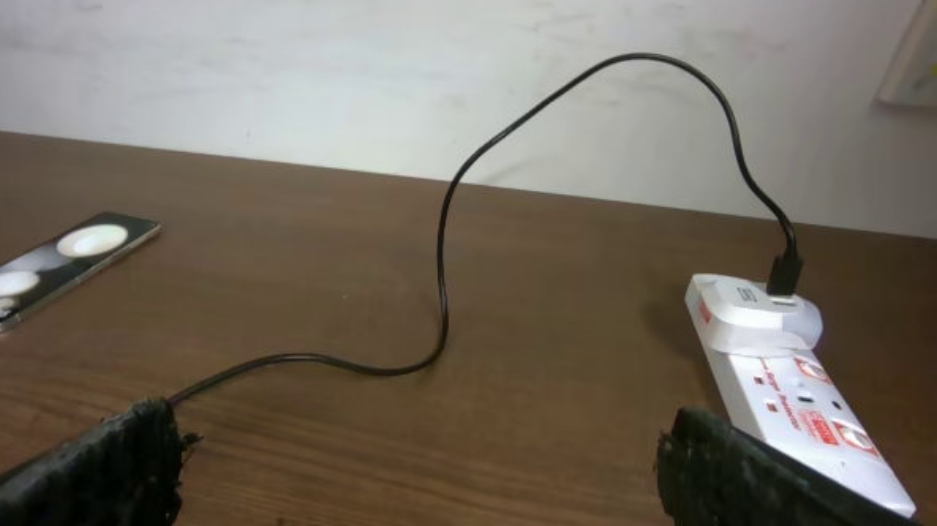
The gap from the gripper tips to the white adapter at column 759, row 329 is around 312 mm.
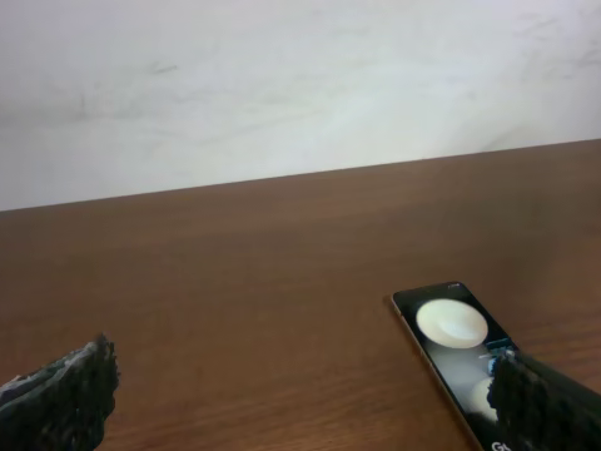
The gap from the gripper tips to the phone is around 260 mm.
